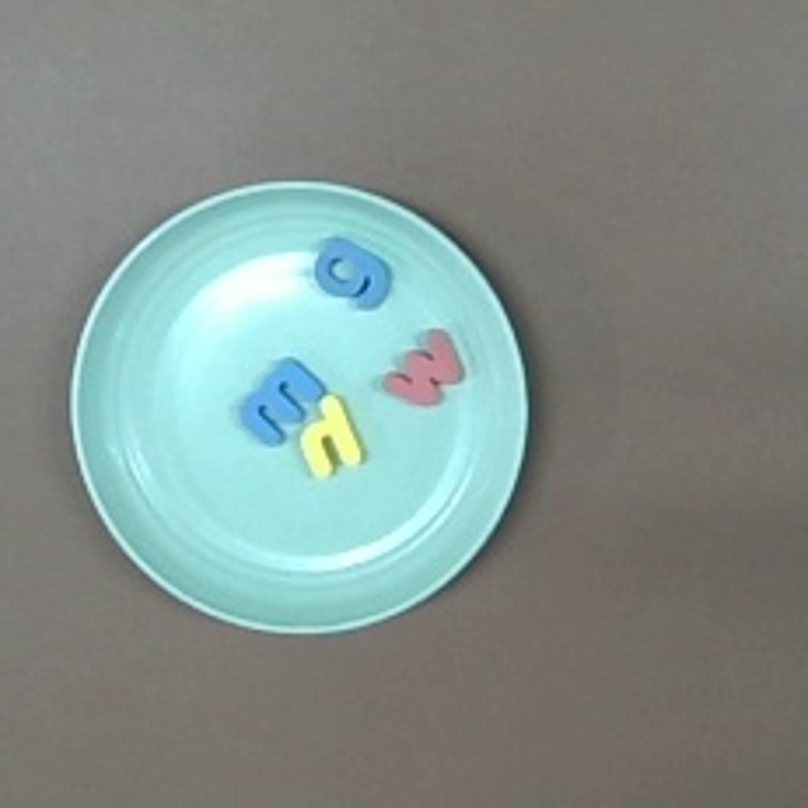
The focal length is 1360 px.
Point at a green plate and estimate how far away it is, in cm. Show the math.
Location: (190, 522)
Edges: (71, 409), (526, 409)
Span in the image = 526 − 71 = 455 px
Actual span ≈ 19.9 cm
Distance from the camera = focal length × actual span ÷ span in the image = 1360 × 19.9 ÷ 455 = 59.5 cm
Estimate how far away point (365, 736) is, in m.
0.635
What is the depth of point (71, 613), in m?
0.632
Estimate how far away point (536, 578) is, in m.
0.623
